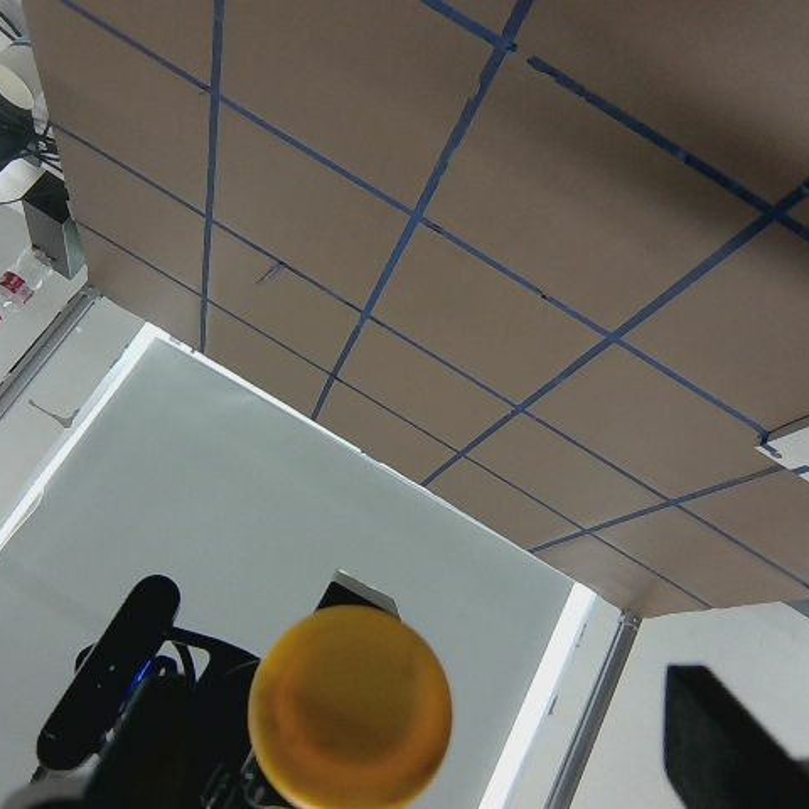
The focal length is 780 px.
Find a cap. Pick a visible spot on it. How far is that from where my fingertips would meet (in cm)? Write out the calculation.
Where the fingertips would meet: pixel (421, 686), depth ≈ 16.0 cm
Cap: pixel (349, 707), depth ≈ 15.4 cm
Forward = object depth - fingertip depth = 15.4 - 16.0 = -0.6 cm
Right of the fingertips ≈ -1.5 cm
Down from the fingertips ≈ 0.2 cm
Total distance = √(forward² + right² + down²) = √((-0.6)² + (-1.5)² + 0.2²) = 1.6 cm
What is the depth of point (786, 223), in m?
0.59
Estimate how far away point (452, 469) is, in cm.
133.0
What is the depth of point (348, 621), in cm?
16.2
